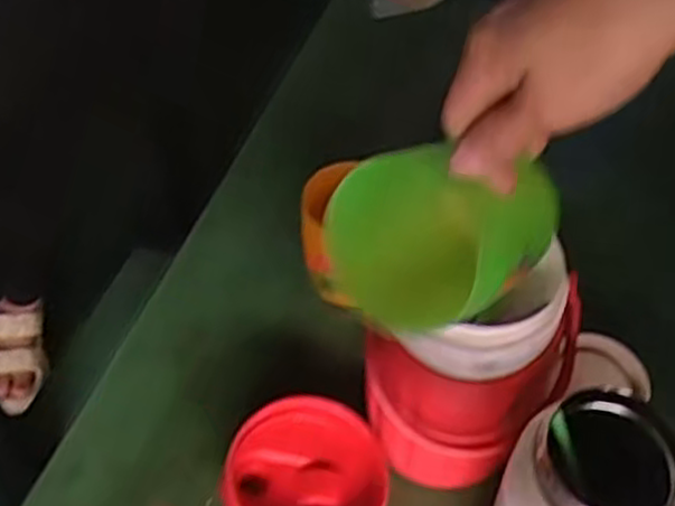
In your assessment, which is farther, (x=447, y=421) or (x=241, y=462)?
(x=241, y=462)

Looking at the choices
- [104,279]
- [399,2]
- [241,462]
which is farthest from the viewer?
[104,279]

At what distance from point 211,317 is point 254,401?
0.072 metres

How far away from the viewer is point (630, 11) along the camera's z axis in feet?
0.877

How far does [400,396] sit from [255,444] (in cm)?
12.4

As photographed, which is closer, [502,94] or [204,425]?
[502,94]

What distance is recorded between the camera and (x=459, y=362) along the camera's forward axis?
1.606ft

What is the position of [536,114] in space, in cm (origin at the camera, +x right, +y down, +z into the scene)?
(7.5, -5.2, 30.5)

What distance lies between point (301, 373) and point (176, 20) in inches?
17.90

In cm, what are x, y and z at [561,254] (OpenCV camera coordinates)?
(13.7, 0.1, 50.3)

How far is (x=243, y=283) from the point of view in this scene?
2.329 ft

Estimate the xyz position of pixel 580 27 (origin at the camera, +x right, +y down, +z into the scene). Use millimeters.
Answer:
(83, -78, 276)

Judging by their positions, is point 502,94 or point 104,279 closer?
point 502,94

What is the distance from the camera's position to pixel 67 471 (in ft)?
1.964

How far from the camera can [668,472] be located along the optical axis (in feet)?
1.429

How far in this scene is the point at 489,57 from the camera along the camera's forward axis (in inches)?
11.93

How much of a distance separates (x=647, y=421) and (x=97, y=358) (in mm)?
667

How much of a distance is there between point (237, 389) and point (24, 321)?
77.5 cm

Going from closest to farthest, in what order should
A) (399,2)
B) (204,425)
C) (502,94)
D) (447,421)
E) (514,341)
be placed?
(502,94) → (514,341) → (447,421) → (204,425) → (399,2)

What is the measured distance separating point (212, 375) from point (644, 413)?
332 millimetres

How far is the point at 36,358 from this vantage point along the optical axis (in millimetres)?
1330

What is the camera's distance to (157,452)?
629 mm

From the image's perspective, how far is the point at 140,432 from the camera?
24.71 inches
